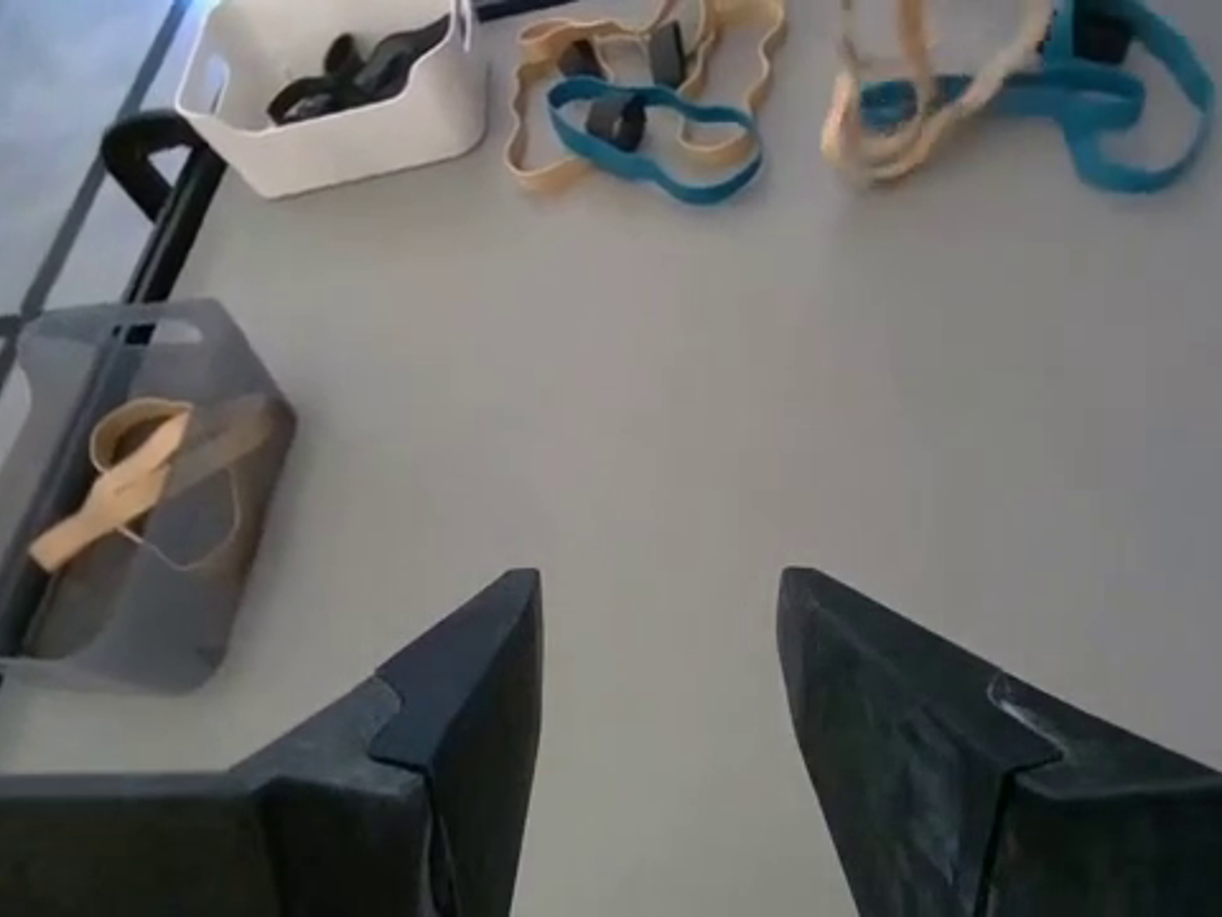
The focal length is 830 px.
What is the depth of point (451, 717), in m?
0.067
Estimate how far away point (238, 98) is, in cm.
60.0
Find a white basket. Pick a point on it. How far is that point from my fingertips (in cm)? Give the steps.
Where the fingertips would meet: at (659, 610), depth ≈ 11.0 cm
White basket: at (266, 36), depth ≈ 61.2 cm
Ahead = object depth - fingertip depth = 61.2 - 11.0 = 50.2 cm
Right of the fingertips ≈ -24.7 cm
Down from the fingertips ≈ -34.0 cm
Distance = √(ahead² + right² + down²) = √(50.2² + (-24.7)² + (-34.0)²) = 65.5 cm
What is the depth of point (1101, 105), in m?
0.444
